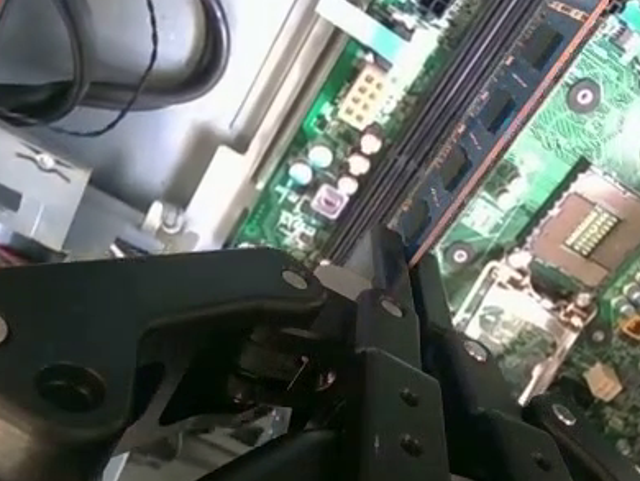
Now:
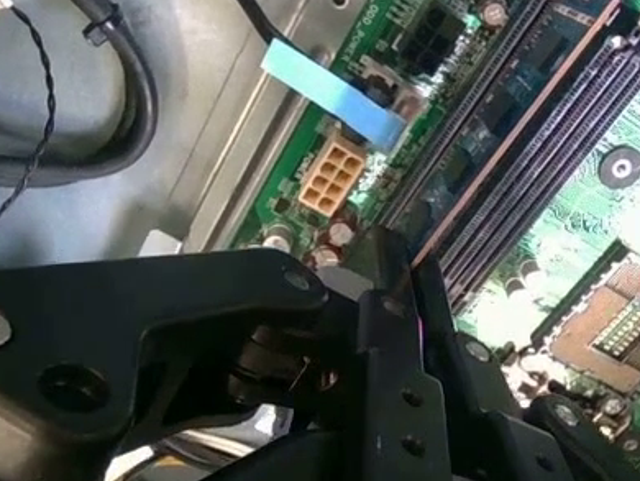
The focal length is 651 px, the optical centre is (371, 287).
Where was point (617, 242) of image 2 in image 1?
[583, 157]
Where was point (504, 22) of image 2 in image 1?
out of view
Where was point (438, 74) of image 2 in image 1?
[445, 20]
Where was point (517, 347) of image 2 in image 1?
[506, 247]
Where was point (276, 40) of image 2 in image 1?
out of view
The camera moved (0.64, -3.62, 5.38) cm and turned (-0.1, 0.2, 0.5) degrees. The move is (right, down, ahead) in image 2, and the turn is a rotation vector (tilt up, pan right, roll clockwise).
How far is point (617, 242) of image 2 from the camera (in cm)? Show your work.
Same point in image 1: (583, 157)
Lens distortion: small
Without the rotation = (583, 157) rotated by (0.1, -0.2, -0.5) degrees = (579, 154)
Parallax in y = 154 - 242 = -88 px
Pixels from centre = 154 - 287 = -133 px
Depth = (focal length * move down - pixels from centre * move ahead) / parallax = (651 * (-3.62) - (-133) * 5.38) / (-88) = (-2356.62 - (-715.54)) / (-88) = -1641.08 / (-88) = 18.6 cm
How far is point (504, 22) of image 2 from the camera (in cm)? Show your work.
Same point in image 1: out of view, so can't triangulate
Depth ≈ 14.7 cm
